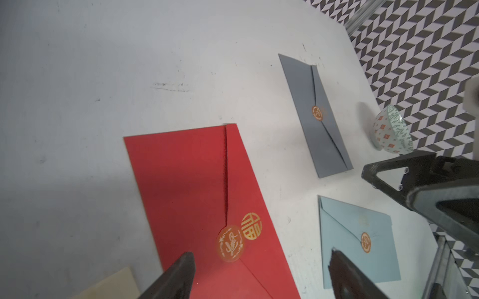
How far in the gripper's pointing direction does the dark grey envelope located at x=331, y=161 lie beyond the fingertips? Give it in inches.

Approximately 8 inches

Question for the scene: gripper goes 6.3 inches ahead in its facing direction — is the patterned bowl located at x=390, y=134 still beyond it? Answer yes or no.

Yes

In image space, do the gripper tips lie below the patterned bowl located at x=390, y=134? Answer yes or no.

Yes

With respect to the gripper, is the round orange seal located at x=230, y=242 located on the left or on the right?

Left

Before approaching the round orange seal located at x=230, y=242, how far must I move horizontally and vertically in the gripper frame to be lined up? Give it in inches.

1 inch left, then 2 inches down

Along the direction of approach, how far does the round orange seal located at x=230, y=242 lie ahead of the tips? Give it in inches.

Approximately 2 inches

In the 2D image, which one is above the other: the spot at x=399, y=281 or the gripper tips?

The gripper tips

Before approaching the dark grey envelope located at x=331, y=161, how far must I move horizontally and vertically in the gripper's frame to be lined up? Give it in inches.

6 inches right, then 2 inches down

